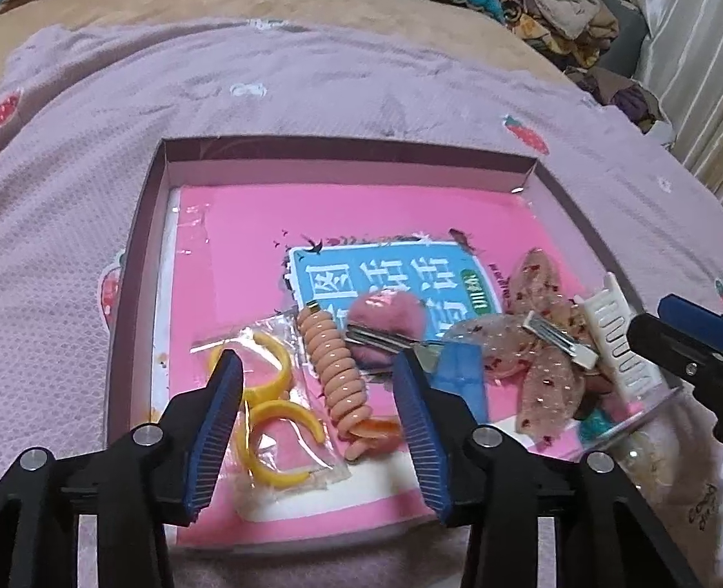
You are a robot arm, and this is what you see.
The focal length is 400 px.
the spot at pixel (425, 10) distance from viewpoint: 78.2 cm
depth at the spot at pixel (171, 439): 7.3 cm
the spot at pixel (89, 15) vs the spot at pixel (113, 329) nearer: The spot at pixel (113, 329)
depth reading for the spot at pixel (242, 350): 18.1 cm
